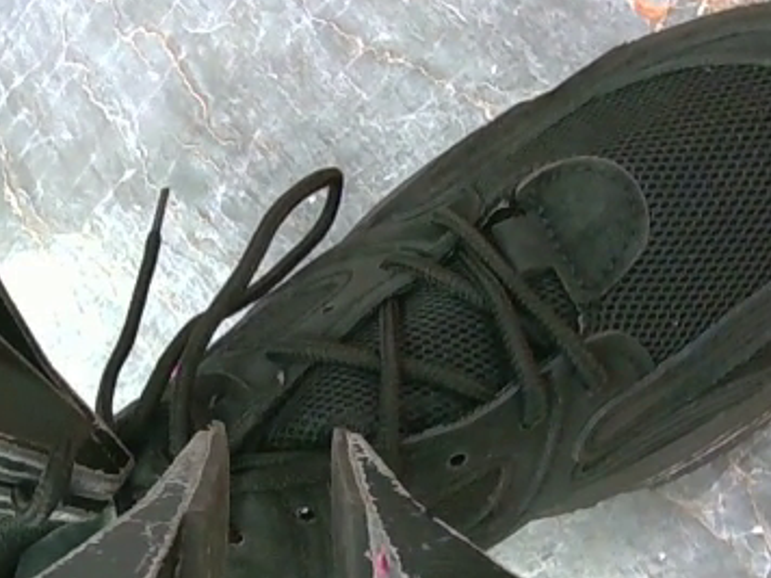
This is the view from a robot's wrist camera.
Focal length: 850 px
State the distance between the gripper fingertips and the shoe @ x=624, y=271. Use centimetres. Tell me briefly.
The distance from the fingertips to the shoe @ x=624, y=271 is 7.6 cm.
